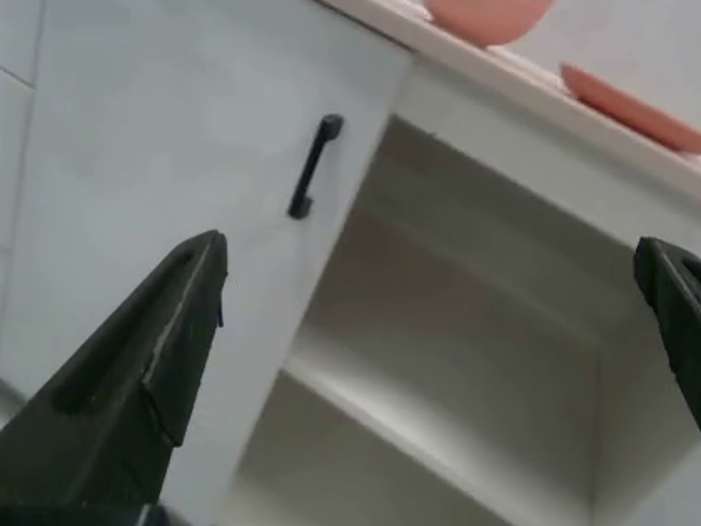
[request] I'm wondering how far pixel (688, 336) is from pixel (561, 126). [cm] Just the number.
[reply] 33.3
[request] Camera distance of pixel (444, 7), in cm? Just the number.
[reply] 53.0
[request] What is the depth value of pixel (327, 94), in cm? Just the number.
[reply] 47.8
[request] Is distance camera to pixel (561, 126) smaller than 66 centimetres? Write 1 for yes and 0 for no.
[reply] 1
